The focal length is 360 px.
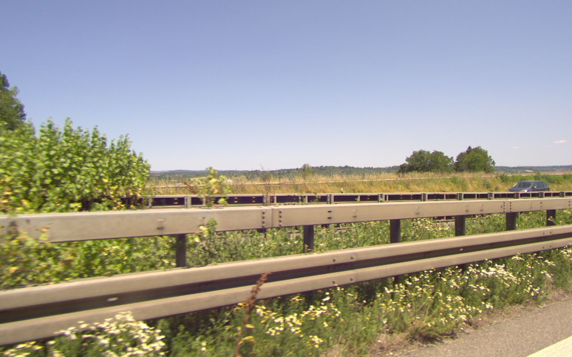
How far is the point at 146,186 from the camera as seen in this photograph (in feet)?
14.9

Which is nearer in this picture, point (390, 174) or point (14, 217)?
point (14, 217)

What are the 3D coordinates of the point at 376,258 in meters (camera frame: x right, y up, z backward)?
(0.93, -0.79, -3.85)

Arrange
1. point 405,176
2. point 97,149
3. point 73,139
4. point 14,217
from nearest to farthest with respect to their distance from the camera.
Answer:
point 14,217, point 73,139, point 97,149, point 405,176

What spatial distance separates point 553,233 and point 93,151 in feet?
22.5

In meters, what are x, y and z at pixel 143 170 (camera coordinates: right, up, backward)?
(-1.83, 0.09, -4.53)

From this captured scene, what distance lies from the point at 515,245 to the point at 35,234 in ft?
18.6

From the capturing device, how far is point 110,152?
14.8 feet

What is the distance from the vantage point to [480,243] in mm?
4853

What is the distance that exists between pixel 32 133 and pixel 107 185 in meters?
0.99

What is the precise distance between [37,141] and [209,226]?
8.46ft

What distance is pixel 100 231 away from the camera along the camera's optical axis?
2474 millimetres

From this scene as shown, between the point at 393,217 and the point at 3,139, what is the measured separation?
14.5ft

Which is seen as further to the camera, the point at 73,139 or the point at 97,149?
the point at 97,149

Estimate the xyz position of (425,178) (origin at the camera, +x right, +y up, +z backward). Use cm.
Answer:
(1593, 4, -4294)

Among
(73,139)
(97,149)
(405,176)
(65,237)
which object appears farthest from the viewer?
(405,176)

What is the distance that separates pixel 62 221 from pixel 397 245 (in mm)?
3074

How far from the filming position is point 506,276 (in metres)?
4.39

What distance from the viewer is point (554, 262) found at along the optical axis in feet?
17.7

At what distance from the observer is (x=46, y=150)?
3913mm

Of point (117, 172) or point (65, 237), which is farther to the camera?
point (117, 172)

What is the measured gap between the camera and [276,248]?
385 cm

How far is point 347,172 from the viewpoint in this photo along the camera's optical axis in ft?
121
